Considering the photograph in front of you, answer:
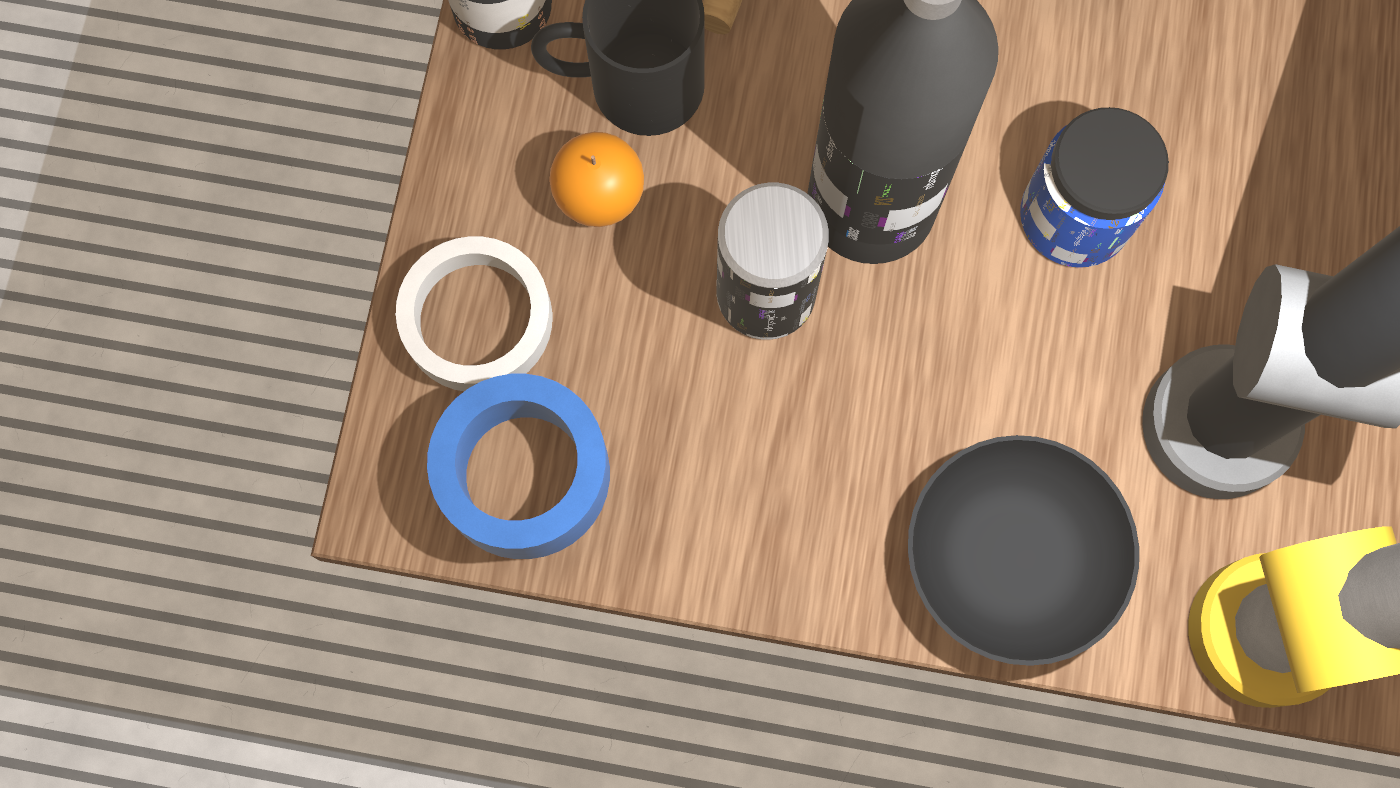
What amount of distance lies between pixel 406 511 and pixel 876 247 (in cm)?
34.8

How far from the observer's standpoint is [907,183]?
0.929 meters

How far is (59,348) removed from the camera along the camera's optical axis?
1.715 meters

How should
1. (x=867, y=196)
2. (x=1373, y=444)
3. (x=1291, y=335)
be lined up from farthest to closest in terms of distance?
(x=1373, y=444)
(x=867, y=196)
(x=1291, y=335)

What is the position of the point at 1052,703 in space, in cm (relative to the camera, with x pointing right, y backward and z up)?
(35.7, -162.3, -31.3)

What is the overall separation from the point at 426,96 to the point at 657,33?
0.540ft

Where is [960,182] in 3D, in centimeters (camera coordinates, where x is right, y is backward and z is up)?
(17.6, -108.5, 14.3)

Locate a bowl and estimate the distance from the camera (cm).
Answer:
[1023, 550], 102.2 cm

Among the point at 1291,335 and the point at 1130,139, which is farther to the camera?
the point at 1130,139

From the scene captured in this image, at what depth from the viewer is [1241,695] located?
97.9 centimetres

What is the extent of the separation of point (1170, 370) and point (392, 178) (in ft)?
3.281

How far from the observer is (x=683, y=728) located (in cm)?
161.8

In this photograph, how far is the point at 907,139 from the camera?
0.865 m

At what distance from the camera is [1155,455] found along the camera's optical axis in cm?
102.8

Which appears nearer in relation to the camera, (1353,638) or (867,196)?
(1353,638)

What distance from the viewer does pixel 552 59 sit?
3.491ft

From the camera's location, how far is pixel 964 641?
3.199 ft

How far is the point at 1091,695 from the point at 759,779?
659 mm
